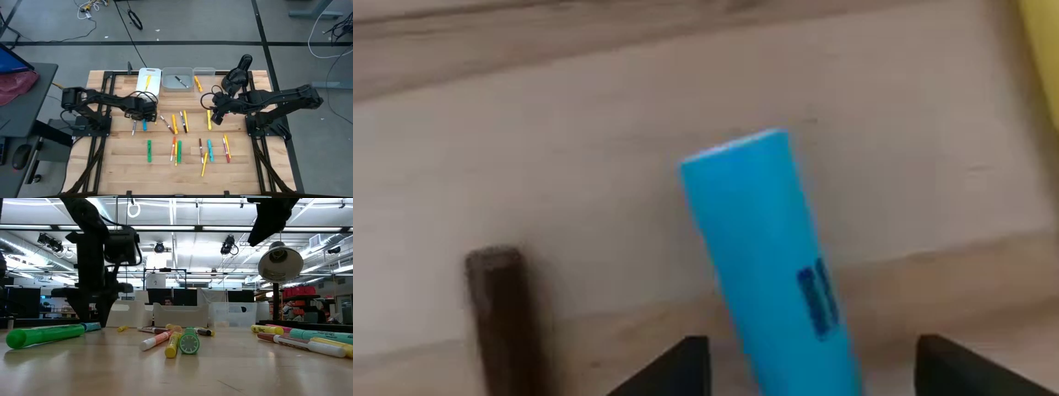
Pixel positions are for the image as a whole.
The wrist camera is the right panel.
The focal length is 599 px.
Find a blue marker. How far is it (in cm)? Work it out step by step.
Pixel: (803, 385)
Edges: (760, 385), (852, 355)
Size in pixels = √((852 - 760)² + (385 - 355)²) = 97 px
Physical size ≈ 1.6 cm
Depth = focal length × physical size / size in pixels = 599 × 1.6 / 97 = 9.9 cm
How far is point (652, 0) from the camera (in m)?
0.10
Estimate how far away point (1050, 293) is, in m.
0.11
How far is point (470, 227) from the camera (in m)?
0.10
